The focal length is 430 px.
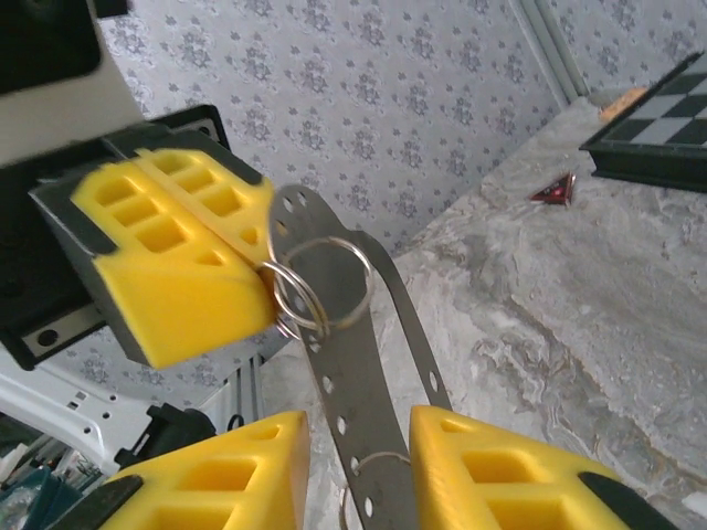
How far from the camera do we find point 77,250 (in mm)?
103

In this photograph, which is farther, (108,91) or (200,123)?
(200,123)

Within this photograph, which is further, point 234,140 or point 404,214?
point 404,214

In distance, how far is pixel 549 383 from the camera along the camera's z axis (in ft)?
1.172

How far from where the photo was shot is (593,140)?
0.512m

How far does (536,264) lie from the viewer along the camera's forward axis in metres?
0.477

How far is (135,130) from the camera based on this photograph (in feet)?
0.451

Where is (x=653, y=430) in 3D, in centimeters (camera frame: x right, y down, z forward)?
(19.8, 10.9, 28.3)

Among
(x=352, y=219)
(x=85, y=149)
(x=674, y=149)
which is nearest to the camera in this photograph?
(x=85, y=149)

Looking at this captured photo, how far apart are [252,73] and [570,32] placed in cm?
51.4

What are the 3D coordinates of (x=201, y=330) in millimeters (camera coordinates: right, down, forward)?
(-37, 16, 104)

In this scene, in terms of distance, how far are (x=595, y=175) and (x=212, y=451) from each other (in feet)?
1.887

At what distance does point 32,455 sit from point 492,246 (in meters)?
1.233

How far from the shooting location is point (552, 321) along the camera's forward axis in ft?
1.323

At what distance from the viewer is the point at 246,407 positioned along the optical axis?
64.6cm

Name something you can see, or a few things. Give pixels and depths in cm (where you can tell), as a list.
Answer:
- keyring (323,284)
- perforated strip (343,409): 10.0 cm

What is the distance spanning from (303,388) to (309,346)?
1.702ft

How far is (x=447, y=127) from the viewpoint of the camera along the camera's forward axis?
74.1 centimetres
